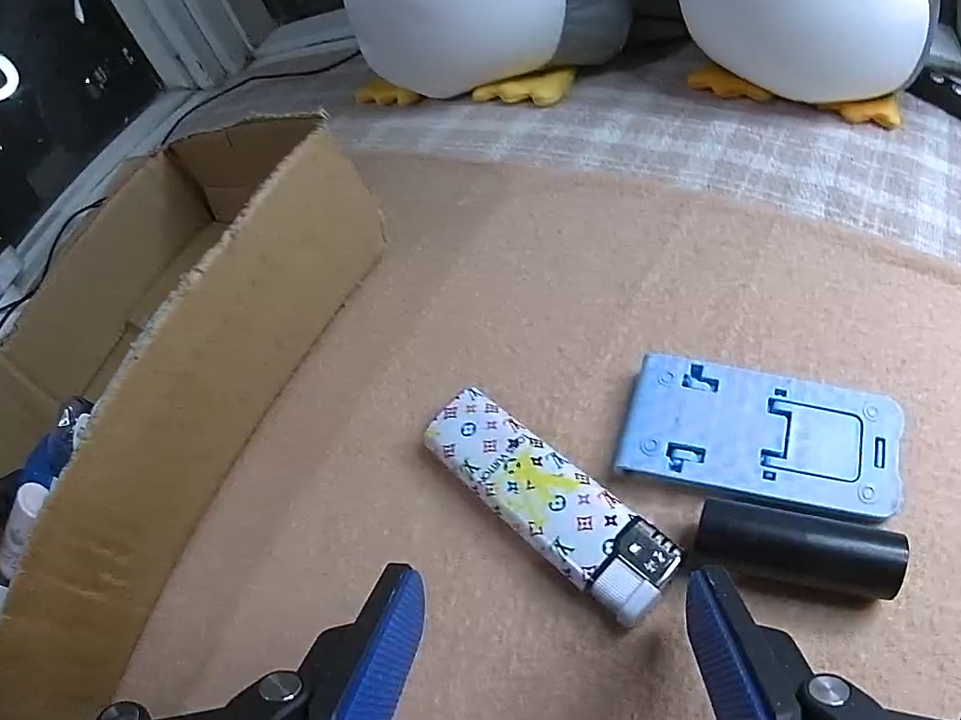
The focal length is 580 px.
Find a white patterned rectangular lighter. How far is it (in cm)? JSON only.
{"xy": [550, 502], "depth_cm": 14.4}
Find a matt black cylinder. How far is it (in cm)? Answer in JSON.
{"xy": [803, 549], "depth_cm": 12.1}
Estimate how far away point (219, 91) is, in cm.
46.3
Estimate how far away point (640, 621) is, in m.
0.135
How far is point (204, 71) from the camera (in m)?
0.465
